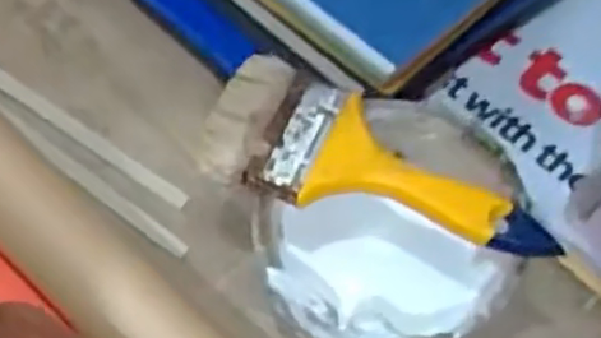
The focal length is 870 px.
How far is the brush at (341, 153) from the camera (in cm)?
46.6
